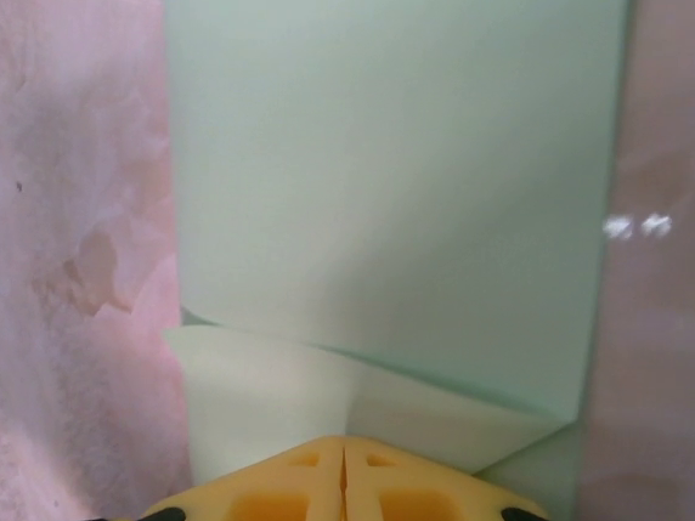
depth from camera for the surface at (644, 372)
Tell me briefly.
I'd estimate 2.3 inches.

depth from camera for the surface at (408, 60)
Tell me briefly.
I'd estimate 2.9 inches.

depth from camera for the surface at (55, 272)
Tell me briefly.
I'd estimate 6.7 inches.

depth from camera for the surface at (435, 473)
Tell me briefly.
I'd estimate 2.8 inches.

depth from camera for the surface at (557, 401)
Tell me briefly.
I'd estimate 2.6 inches.

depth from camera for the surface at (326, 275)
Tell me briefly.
I'd estimate 3.6 inches.

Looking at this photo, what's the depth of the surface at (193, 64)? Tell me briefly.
The depth is 4.2 inches.

